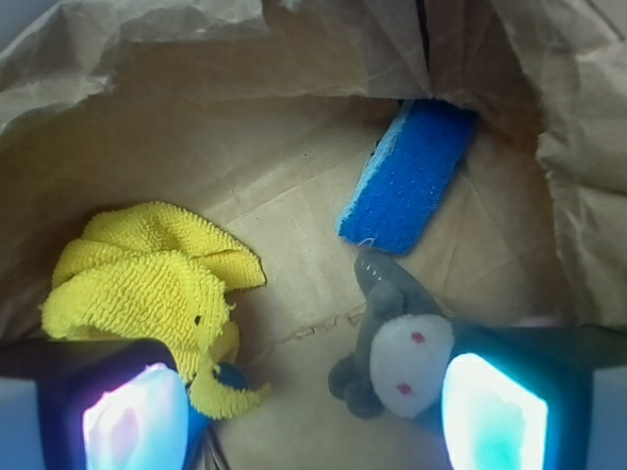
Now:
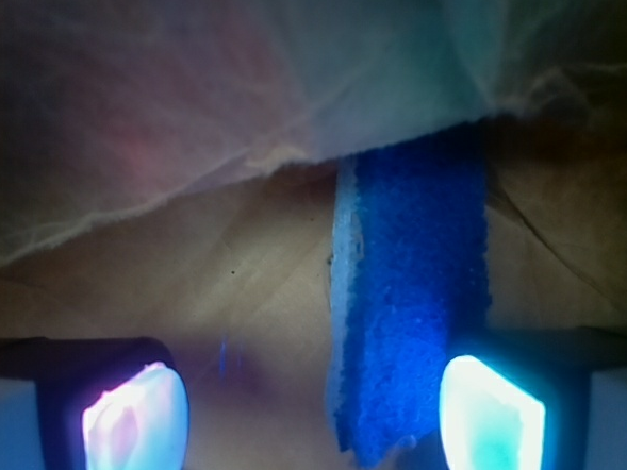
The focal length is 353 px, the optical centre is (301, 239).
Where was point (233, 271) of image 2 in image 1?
[306, 154]
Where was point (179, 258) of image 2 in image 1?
[281, 136]
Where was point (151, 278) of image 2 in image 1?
[264, 141]
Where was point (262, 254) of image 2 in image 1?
[324, 150]
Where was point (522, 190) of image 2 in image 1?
[475, 161]
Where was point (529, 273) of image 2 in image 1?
[462, 206]
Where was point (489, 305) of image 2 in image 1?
[433, 213]
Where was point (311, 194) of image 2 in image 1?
[362, 126]
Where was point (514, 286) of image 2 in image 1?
[451, 210]
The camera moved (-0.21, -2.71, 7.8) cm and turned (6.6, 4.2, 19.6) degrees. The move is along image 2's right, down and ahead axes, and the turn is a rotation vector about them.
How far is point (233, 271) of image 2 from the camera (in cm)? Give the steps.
Same point in image 1: (306, 154)
Lens distortion: small
Without the rotation = (306, 154) rotated by (-6.6, -4.2, -19.6) degrees = (259, 203)
Shift in y = 203 - 271 = -68 px
Pixels from centre = 203 - 239 = -36 px
Depth = (focal length * move down - pixels from centre * move ahead) / shift = (353 * (-2.71) - (-36) * 7.8) / (-68) = (-956.63 - (-280.8)) / (-68) = -675.83 / (-68) = 9.9 cm
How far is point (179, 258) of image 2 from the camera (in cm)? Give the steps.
Same point in image 1: (281, 136)
Lens distortion: small
Without the rotation = (281, 136) rotated by (-6.6, -4.2, -19.6) degrees = (230, 194)
Shift in y = 194 - 258 = -64 px
Pixels from centre = 194 - 239 = -45 px
Depth = (focal length * move down - pixels from centre * move ahead) / shift = (353 * (-2.71) - (-45) * 7.8) / (-64) = (-956.63 - (-351)) / (-64) = -605.63 / (-64) = 9.5 cm
